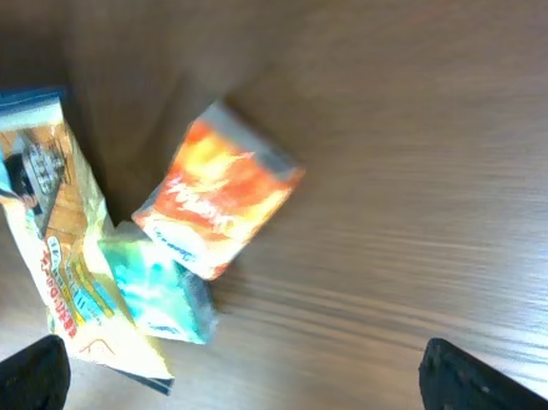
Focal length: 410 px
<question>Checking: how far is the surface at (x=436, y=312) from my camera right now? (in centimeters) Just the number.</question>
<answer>20</answer>
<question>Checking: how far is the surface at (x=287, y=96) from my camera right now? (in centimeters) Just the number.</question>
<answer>18</answer>
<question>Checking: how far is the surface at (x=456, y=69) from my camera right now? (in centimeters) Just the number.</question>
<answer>16</answer>
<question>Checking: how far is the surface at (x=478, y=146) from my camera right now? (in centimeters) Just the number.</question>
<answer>16</answer>
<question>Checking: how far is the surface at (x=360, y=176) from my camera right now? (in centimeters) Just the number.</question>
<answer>19</answer>
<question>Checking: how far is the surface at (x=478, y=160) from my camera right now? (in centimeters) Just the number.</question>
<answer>17</answer>
